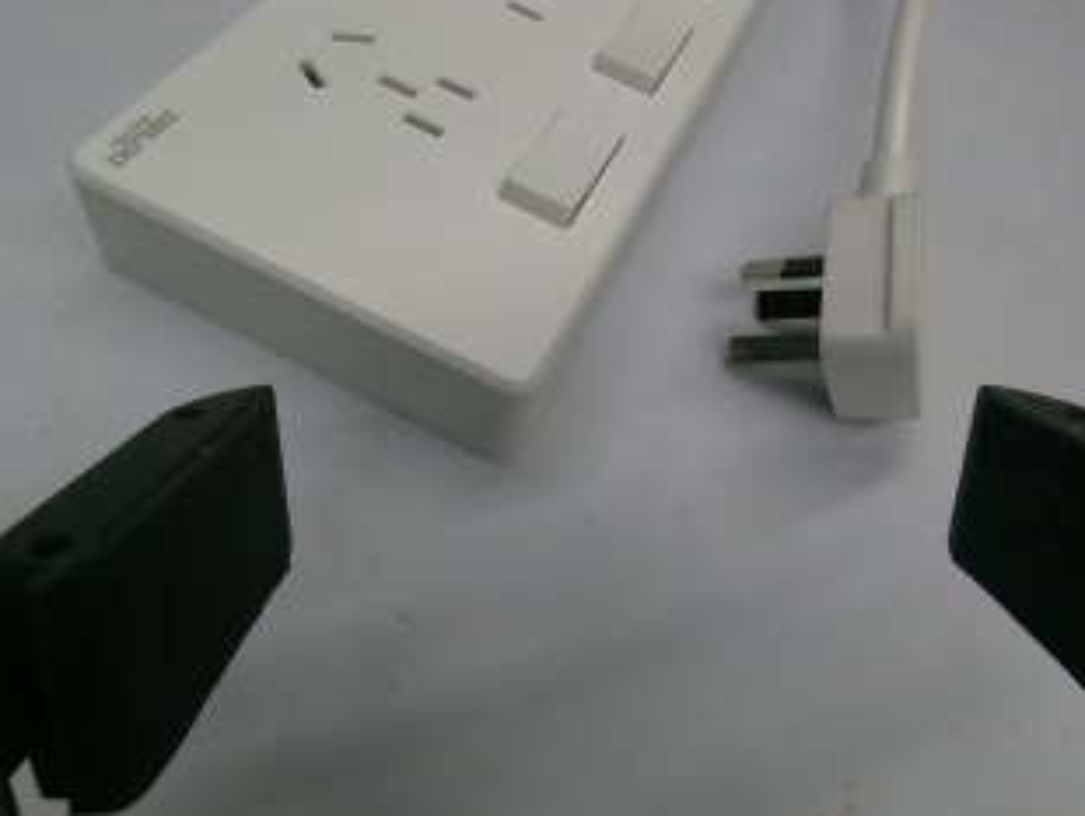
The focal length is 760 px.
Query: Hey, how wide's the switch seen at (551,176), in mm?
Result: 14 millimetres
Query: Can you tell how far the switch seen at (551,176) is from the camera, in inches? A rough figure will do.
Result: 5 inches
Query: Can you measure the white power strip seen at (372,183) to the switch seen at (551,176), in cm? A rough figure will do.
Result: 3 centimetres
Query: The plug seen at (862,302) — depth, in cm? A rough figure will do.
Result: 13 centimetres
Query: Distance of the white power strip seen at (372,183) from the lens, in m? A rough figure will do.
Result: 0.13 metres
